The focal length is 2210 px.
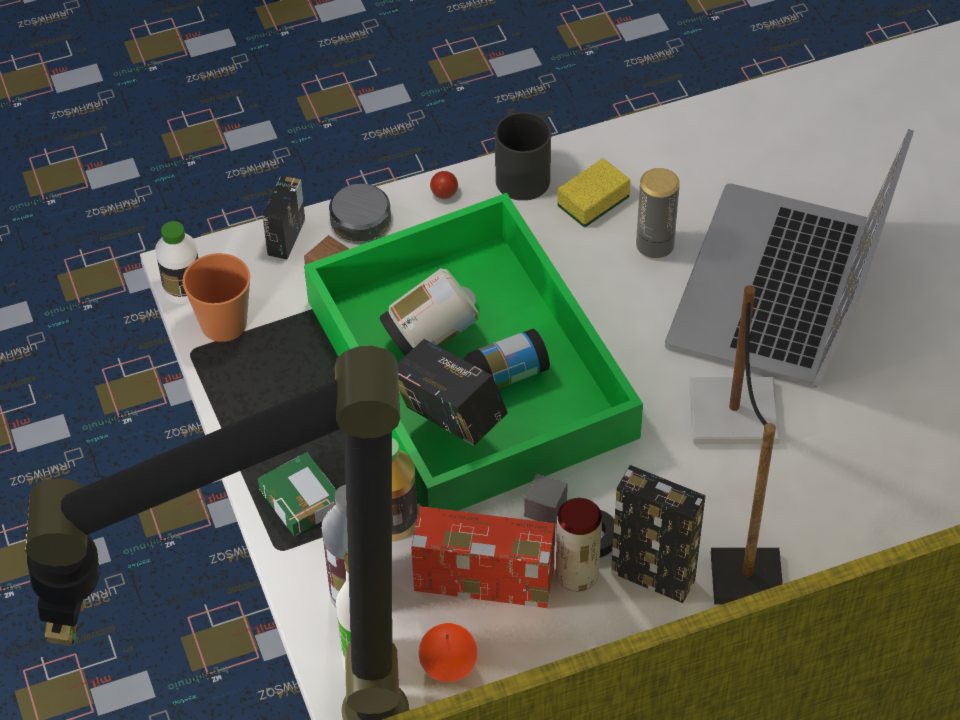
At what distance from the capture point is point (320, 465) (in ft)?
9.33

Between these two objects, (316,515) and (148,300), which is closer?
(316,515)

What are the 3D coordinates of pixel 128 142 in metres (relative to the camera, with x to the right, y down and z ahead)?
(-0.661, -0.409, 4.168)

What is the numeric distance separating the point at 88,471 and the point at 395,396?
5.649 feet

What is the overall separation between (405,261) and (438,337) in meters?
0.18

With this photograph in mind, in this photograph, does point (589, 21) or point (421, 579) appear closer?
point (421, 579)

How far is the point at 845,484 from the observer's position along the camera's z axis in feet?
9.24

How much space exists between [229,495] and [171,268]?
33.4 centimetres

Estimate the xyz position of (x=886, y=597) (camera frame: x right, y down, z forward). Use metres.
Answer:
(0.429, 0.251, 2.340)

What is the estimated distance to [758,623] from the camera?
7.473ft

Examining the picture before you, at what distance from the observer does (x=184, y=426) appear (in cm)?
375.9

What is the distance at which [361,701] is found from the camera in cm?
251.0

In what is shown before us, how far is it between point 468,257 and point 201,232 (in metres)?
1.09

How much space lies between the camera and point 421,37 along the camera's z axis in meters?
4.33

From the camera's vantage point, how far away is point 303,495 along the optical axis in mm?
2783

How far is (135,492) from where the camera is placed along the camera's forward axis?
2162 millimetres

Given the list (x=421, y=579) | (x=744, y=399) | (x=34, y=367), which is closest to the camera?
(x=421, y=579)
